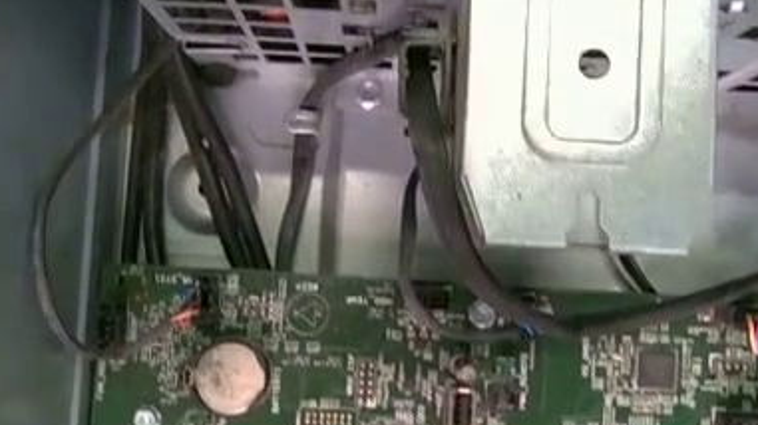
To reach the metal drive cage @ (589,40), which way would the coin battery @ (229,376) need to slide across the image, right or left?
right

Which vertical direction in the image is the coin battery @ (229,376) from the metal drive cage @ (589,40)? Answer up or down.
down

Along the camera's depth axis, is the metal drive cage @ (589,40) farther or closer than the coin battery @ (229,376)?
closer

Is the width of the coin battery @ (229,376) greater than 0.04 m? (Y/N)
N

